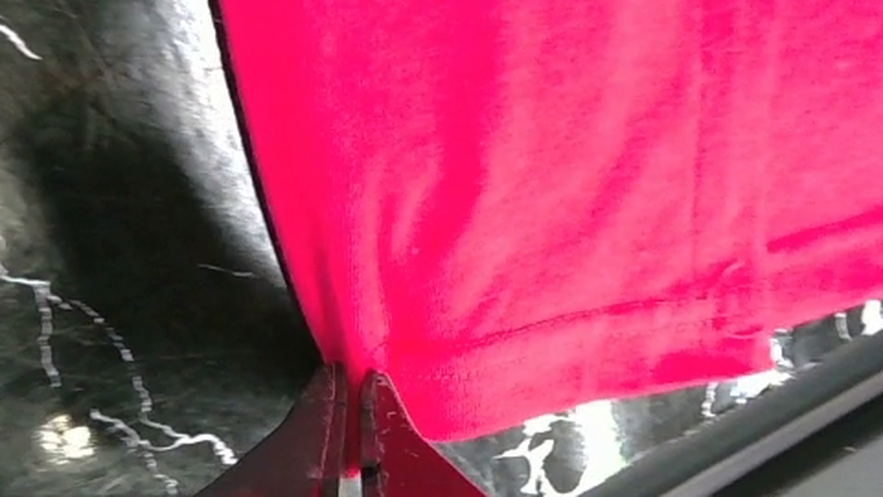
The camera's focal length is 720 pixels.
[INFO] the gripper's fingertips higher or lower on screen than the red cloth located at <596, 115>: lower
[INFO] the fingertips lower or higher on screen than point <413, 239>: lower
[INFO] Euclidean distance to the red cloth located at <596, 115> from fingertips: 76 millimeters
